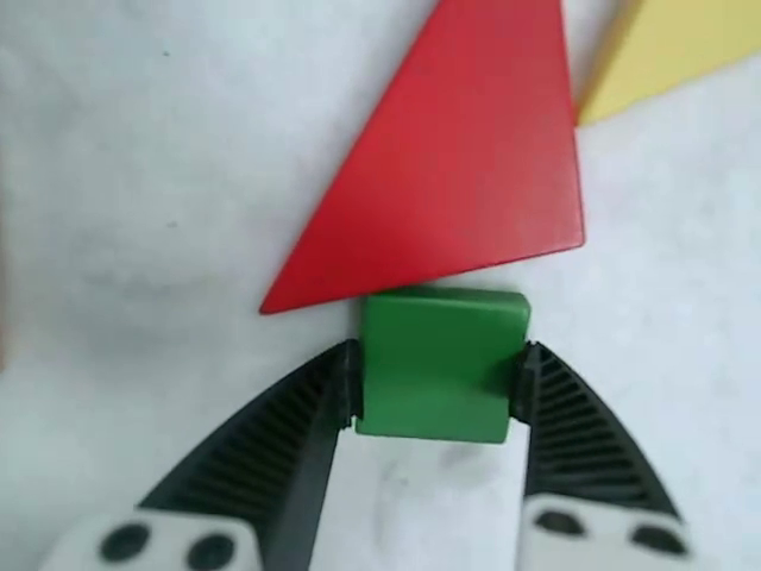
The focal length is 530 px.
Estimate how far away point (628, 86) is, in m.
0.097
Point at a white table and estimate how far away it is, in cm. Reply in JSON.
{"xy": [120, 179], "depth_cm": 11.0}
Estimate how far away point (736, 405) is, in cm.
12.9
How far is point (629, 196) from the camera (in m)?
0.111
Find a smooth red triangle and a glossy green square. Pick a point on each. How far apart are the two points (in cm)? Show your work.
Smooth red triangle: at (464, 179), depth: about 10.3 cm
Glossy green square: at (442, 358), depth: about 11.7 cm
Gap in the image plane: about 3.7 cm
Depth gap = 11.7 - 10.3 = 1.4 cm
Distance = sqrt(gap in the image plane^2 + depth gap^2) = sqrt(3.7^2 + 1.4^2) = 4.0 cm
